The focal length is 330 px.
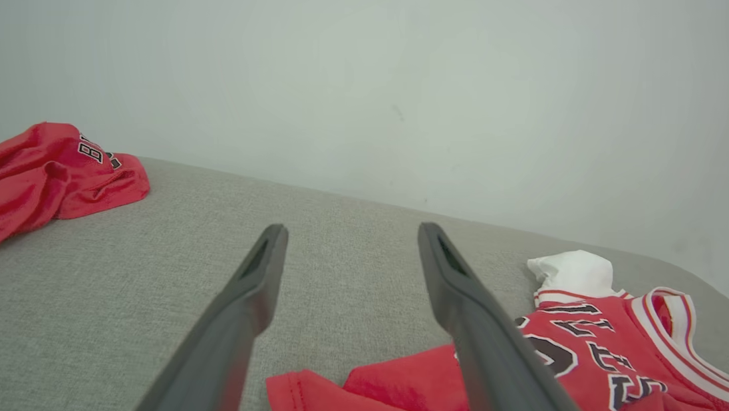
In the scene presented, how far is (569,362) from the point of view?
22.7 centimetres

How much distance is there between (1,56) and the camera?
50.1 cm

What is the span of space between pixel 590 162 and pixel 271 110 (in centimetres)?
69.5

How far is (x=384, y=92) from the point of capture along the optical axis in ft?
2.015

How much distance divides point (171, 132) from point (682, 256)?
1.328 metres

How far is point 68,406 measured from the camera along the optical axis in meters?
0.153

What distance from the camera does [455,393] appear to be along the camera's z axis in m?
0.193

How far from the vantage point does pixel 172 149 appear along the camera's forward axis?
0.626 meters

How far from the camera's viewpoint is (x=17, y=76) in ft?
1.712

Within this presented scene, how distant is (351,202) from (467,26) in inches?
15.65

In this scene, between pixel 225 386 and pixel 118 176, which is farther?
pixel 118 176

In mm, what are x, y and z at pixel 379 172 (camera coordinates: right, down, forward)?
(31, -71, 701)

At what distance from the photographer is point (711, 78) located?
26.26 inches

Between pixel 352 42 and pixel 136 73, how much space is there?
39.2 centimetres

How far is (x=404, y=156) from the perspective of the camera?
68.8 cm

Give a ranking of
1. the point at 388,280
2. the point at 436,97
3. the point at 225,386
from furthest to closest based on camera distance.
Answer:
1. the point at 436,97
2. the point at 388,280
3. the point at 225,386

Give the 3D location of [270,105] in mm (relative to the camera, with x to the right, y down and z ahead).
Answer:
(-177, -188, 603)

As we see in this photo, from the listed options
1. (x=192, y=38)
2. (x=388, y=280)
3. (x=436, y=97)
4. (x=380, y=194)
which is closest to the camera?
(x=388, y=280)

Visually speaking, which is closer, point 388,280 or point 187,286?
point 187,286

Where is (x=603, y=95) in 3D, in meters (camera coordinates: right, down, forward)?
(0.479, -0.220, 0.664)

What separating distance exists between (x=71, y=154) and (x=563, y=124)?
31.66 inches

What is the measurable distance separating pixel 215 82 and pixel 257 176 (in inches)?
7.77

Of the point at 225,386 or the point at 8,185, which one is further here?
the point at 8,185
